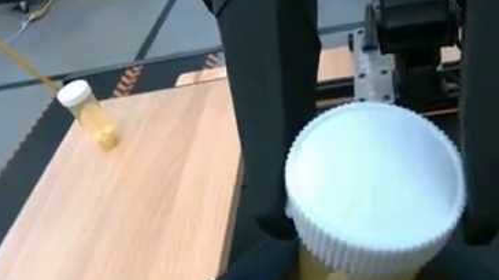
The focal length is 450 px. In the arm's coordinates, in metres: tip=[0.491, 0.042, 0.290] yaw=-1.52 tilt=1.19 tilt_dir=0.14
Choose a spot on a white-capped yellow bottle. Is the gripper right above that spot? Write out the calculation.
White-capped yellow bottle: at (370, 245)
Where the gripper would land: (347, 250)
Gap right in the picture ≈ 0.008 m
Gap up in the picture ≈ -0.031 m
Picture right, in the arm's axes = (cos(yaw), sin(yaw)) = (cos(-1.52), sin(-1.52)) = (0.051, -0.999)
Picture up, in the arm's axes = (-sin(yaw), cos(yaw)) = (0.999, 0.051)
Move = gap right × picture right + gap up × picture up = 0.008 × (0.051, -0.999) + (-0.031) × (0.999, 0.051) = (-0.031, -0.010) m
Goal = tip + move = (0.491, 0.042) + (-0.031, -0.010) = (0.460, 0.032) m
Length of the move = √((-0.031)² + (-0.010)²) = 0.033 m
Lined up (within 0.02 m)? 0.033 ≥ 0.02, so no
